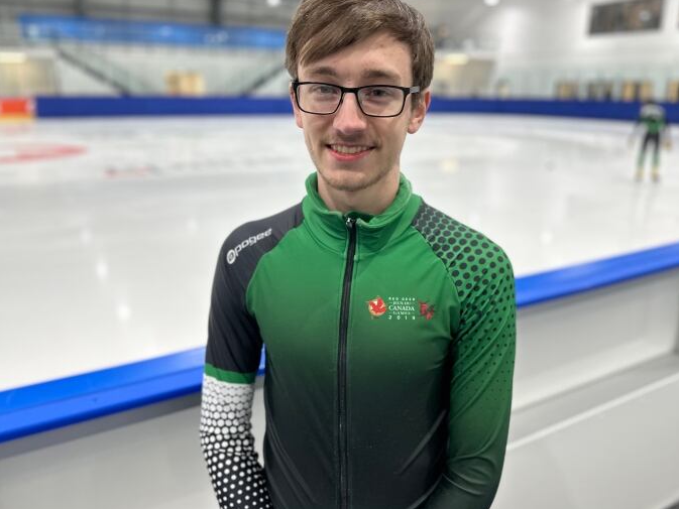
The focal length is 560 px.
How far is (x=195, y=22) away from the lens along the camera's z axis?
87.9ft

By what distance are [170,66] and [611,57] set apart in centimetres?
1659

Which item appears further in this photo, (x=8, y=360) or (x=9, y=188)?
(x=9, y=188)

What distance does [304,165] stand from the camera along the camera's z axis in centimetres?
788

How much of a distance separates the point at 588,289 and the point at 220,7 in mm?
28641

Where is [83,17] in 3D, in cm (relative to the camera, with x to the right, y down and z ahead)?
(-1093, -1013, 2433)

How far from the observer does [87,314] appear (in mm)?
2557

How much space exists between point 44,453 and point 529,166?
7.66 m

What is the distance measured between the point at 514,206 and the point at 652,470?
330 cm

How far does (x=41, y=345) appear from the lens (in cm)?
227

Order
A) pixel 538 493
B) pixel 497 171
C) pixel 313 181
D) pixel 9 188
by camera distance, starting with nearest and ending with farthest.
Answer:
1. pixel 313 181
2. pixel 538 493
3. pixel 9 188
4. pixel 497 171

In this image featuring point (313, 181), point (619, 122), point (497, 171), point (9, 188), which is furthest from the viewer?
point (619, 122)

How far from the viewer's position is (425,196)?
554 cm

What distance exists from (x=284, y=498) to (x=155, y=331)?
1.51 metres

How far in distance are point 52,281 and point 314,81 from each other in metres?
2.62

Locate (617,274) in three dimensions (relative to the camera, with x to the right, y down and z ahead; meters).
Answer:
(0.91, 0.07, 1.80)

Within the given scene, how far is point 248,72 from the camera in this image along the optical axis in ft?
70.0

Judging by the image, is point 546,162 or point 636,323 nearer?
point 636,323

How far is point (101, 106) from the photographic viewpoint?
1707cm

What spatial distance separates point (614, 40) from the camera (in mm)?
20972

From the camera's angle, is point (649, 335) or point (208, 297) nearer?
point (649, 335)

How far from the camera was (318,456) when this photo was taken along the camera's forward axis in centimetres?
100

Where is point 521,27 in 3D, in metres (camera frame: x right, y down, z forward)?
(8.15, -10.19, 24.86)
